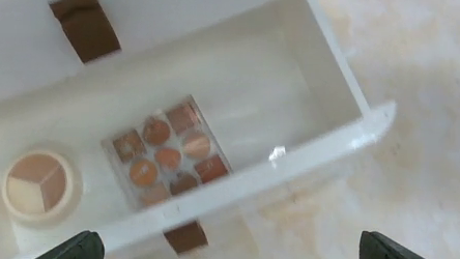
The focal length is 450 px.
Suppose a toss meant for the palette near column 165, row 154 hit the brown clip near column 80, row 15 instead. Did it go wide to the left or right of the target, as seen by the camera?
Left.
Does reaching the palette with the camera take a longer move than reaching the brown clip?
Yes.
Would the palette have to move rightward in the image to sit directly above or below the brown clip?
No.
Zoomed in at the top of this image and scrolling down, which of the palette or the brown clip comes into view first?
The brown clip.
